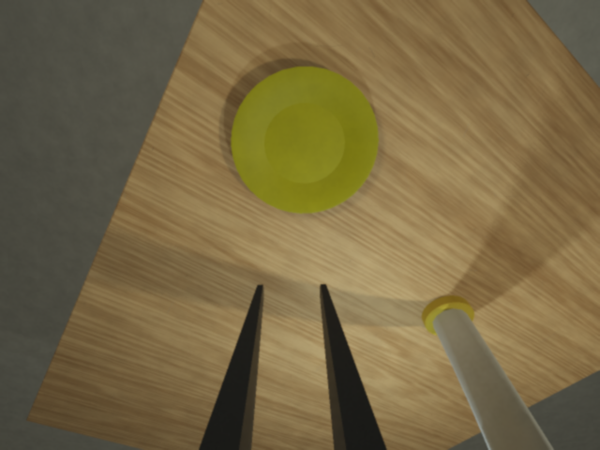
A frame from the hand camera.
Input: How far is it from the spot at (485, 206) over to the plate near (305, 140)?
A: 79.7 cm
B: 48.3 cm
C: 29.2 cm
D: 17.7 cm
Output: C
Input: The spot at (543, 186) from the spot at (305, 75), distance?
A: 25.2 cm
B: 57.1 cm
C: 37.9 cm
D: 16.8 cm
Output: C
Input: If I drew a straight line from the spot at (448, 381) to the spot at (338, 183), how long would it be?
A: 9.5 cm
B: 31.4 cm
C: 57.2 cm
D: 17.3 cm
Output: C
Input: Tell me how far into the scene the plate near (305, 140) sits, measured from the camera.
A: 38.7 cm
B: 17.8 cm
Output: A
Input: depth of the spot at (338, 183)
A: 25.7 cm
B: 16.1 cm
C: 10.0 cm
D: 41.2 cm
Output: D
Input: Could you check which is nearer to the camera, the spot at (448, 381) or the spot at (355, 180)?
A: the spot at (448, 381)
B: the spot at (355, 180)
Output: B
